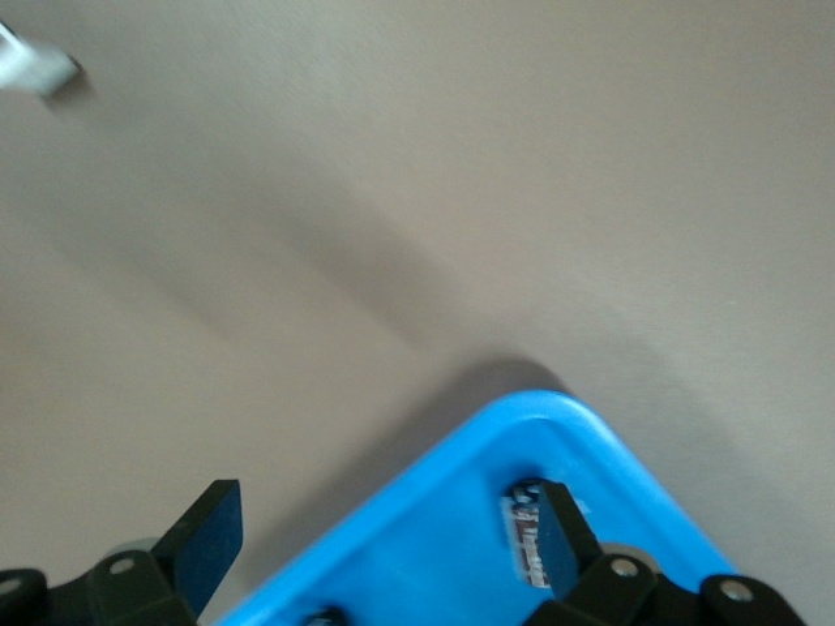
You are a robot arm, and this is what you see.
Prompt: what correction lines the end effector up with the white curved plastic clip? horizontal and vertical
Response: That's 16.4 cm to the left and 16.9 cm up.

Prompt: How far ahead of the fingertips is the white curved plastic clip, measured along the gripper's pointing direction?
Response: Estimated 7.8 cm.

